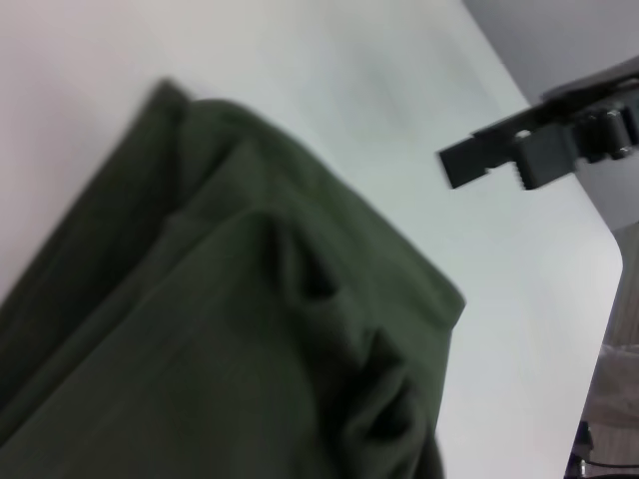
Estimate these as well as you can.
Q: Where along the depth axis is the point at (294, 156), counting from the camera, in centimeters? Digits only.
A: 34.3
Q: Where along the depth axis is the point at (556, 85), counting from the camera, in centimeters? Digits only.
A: 59.7
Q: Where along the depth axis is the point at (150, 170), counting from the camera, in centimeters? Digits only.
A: 28.8
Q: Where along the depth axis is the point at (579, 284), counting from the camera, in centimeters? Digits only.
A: 53.5
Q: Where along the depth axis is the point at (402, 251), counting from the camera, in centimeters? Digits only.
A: 39.0
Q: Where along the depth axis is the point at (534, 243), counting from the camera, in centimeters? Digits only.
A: 50.8
